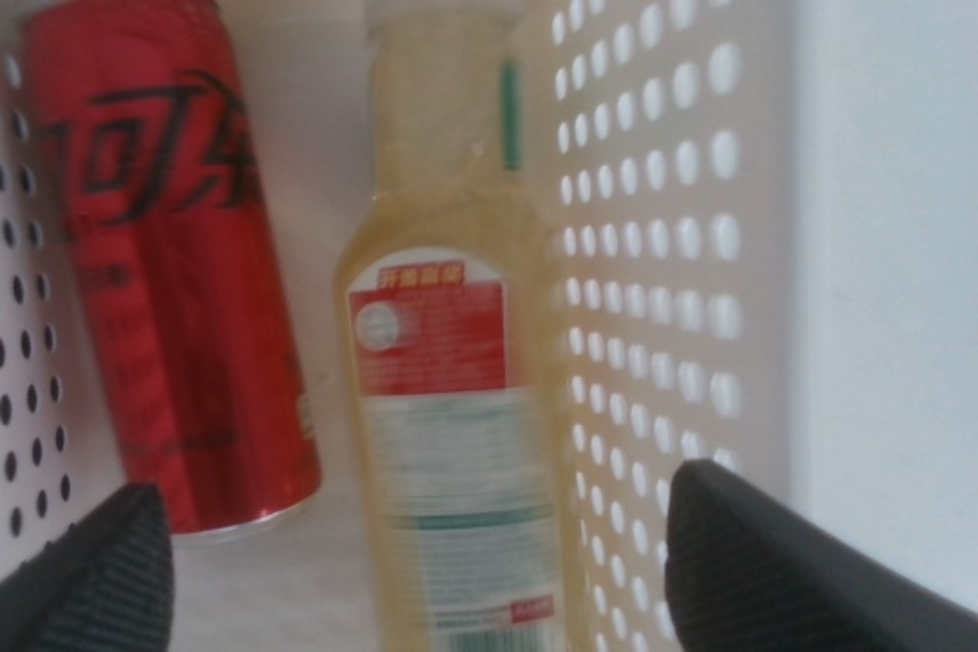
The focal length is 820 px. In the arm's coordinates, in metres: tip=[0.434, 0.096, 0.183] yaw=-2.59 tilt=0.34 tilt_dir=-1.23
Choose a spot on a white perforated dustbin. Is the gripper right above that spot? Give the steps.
White perforated dustbin: pixel (652, 254)
Where the gripper would land: (393, 438)
Error right in the picture: about 0.064 m
Error up in the picture: about 0.044 m
Picture right, in the arm's axes = (cos(yaw), sin(yaw)) = (cos(-2.59), sin(-2.59)) = (-0.852, -0.524)
Picture up, in the arm's axes = (-sin(yaw), cos(yaw)) = (0.524, -0.852)
Move = error right * picture right + error up * picture up = 0.064 * (-0.852, -0.524) + 0.044 * (0.524, -0.852) = (-0.031, -0.071) m
Target = tip + move = (0.434, 0.096) + (-0.031, -0.071) = (0.403, 0.025) m
Length of the move = sqrt((-0.031)^2 + (-0.071)^2) = 0.077 m
Lined up (within 0.02 m)? 0.077 >= 0.02, so no
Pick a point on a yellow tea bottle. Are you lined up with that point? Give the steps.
Yellow tea bottle: pixel (451, 363)
Where the gripper would land: (393, 438)
Error right in the picture: about 0.015 m
Error up in the picture: about 0.019 m
Picture right, in the arm's axes = (cos(yaw), sin(yaw)) = (cos(-2.59), sin(-2.59)) = (-0.852, -0.524)
Picture up, in the arm's axes = (-sin(yaw), cos(yaw)) = (0.524, -0.852)
Move = error right * picture right + error up * picture up = 0.015 * (-0.852, -0.524) + 0.019 * (0.524, -0.852) = (-0.003, -0.024) m
Target = tip + move = (0.434, 0.096) + (-0.003, -0.024) = (0.431, 0.072) m
Length of the move = sqrt((-0.003)^2 + (-0.024)^2) = 0.024 m
Lined up (within 0.02 m)? 0.024 >= 0.02, so no
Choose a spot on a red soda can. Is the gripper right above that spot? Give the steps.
Red soda can: pixel (163, 272)
Where the gripper would land: (393, 438)
Error right in the picture: about -0.057 m
Error up in the picture: about 0.045 m
Picture right, in the arm's axes = (cos(yaw), sin(yaw)) = (cos(-2.59), sin(-2.59)) = (-0.852, -0.524)
Picture up, in the arm's axes = (-sin(yaw), cos(yaw)) = (0.524, -0.852)
Move = error right * picture right + error up * picture up = -0.057 * (-0.852, -0.524) + 0.045 * (0.524, -0.852) = (0.072, -0.008) m
Target = tip + move = (0.434, 0.096) + (0.072, -0.008) = (0.506, 0.088) m
Length of the move = sqrt(0.072^2 + (-0.008)^2) = 0.072 m
Lined up (within 0.02 m)? 0.072 >= 0.02, so no
